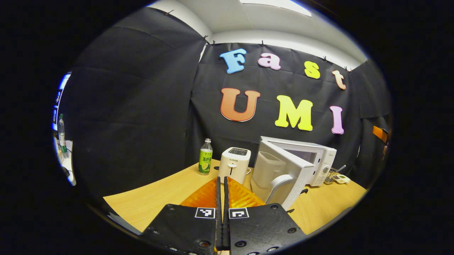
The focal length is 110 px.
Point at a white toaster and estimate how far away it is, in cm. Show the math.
Pixel: (235, 157)
Edge pixels: (219, 163), (247, 168)
Size in the image = √((247 − 219)² + (168 − 163)²) = 28 px
Actual size ≈ 11.6 cm
Distance from the camera = focal length × actual size / size in the image = 110 × 11.6 / 28 = 45.6 cm
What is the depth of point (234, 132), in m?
0.89
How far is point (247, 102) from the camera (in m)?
0.89
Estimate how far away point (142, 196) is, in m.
0.22
